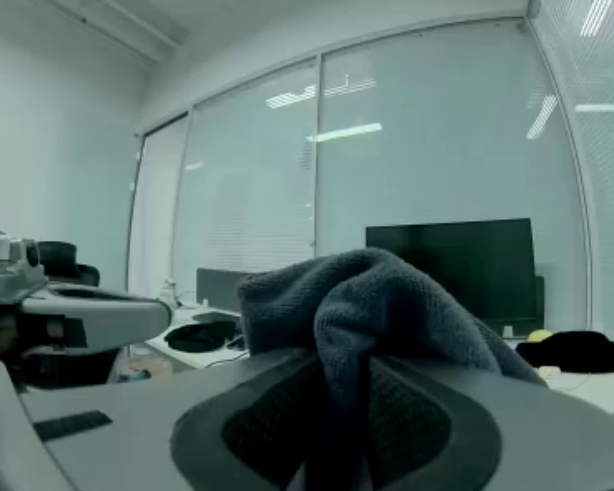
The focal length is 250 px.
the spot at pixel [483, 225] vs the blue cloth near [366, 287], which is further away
the spot at pixel [483, 225]
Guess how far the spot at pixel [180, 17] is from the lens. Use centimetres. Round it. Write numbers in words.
two hundred seventeen centimetres
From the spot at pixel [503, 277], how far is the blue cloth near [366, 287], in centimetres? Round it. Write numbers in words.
ninety centimetres
